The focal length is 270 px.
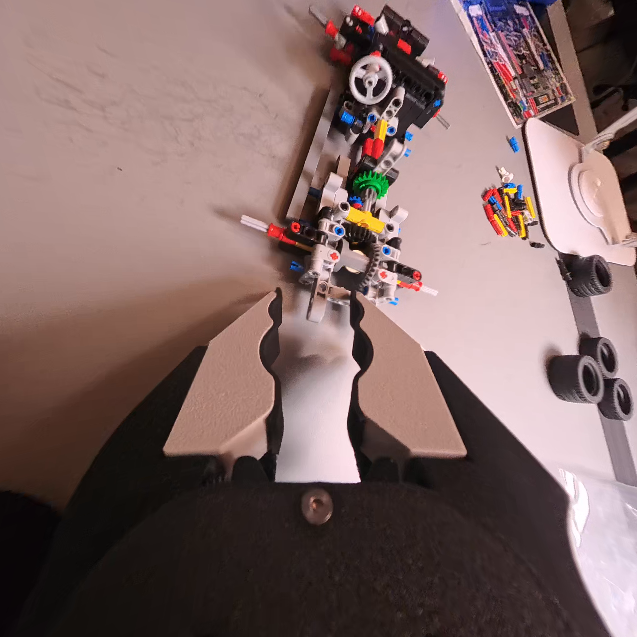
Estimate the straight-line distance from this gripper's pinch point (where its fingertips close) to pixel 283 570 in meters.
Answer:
0.123

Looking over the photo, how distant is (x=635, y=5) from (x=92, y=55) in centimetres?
207.5

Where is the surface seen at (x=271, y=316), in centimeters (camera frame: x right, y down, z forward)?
(-2.0, -0.1, 11.5)

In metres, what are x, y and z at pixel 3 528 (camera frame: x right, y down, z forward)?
(-0.109, 0.072, 0.092)

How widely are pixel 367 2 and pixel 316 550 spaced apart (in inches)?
14.51

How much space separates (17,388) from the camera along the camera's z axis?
0.346ft

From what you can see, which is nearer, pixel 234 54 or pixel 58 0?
pixel 58 0

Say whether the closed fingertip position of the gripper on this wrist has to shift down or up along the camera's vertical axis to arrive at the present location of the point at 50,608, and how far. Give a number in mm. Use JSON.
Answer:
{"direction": "down", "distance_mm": 59}

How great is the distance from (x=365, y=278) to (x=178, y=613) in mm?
144

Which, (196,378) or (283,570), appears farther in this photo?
(196,378)

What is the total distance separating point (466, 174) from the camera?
251 mm

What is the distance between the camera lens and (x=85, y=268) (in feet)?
0.398

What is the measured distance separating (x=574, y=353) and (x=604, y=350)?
0.040 metres

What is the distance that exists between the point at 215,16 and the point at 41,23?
94 millimetres

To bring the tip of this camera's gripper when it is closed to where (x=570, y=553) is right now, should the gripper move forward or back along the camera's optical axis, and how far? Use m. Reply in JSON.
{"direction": "back", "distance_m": 0.106}

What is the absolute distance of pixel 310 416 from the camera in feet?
0.500

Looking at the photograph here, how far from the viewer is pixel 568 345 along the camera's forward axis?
0.275 metres

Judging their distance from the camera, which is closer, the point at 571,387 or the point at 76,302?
the point at 76,302

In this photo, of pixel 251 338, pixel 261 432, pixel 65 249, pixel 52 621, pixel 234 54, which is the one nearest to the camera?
pixel 52 621

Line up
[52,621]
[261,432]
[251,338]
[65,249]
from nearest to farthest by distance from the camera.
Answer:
[52,621] → [261,432] → [251,338] → [65,249]

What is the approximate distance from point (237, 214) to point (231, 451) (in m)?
0.132

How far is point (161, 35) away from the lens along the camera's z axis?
6.05 inches

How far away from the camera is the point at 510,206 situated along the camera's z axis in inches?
10.49

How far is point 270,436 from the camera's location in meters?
0.073

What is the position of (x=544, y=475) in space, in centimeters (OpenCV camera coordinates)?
(19.1, 13.2, 22.5)

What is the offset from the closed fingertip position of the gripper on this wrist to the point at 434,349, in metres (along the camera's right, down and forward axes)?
(0.087, 0.038, 0.047)

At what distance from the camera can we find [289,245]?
0.164 m
